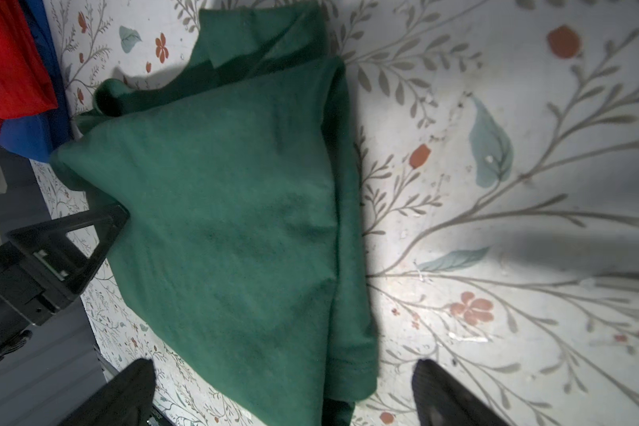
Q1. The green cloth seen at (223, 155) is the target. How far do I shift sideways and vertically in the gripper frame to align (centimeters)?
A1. left 3.0 centimeters and up 5.4 centimeters

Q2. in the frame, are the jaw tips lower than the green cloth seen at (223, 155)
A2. yes

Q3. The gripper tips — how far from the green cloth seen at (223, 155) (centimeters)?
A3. 9.8 centimeters

